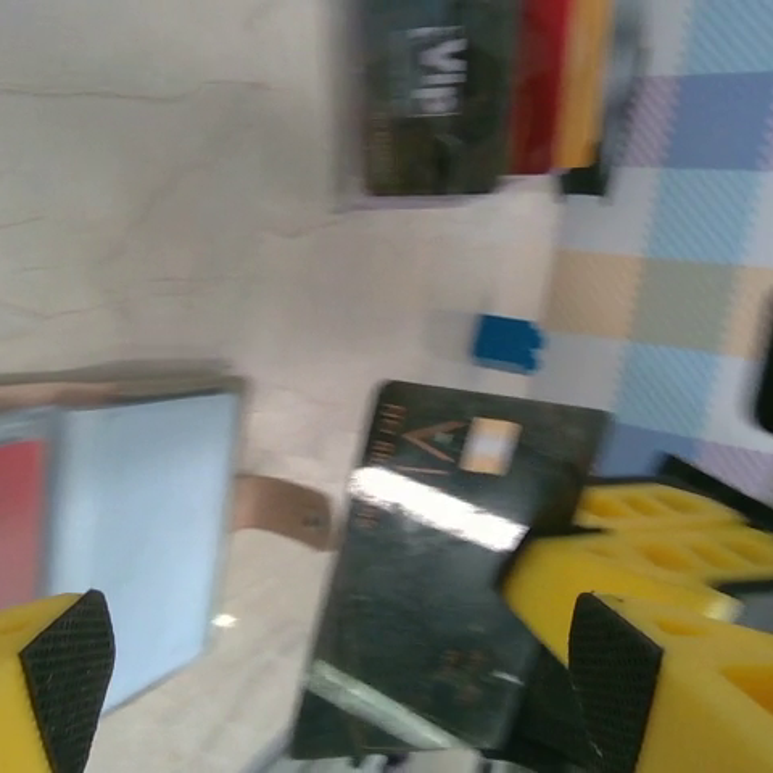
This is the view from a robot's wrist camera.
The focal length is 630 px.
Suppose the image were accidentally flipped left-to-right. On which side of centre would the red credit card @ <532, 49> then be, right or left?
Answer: Left
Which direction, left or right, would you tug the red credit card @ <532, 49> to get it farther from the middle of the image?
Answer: Right
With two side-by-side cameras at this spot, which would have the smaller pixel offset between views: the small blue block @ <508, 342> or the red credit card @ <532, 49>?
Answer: The small blue block
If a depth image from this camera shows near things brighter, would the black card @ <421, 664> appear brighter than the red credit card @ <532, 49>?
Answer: Yes
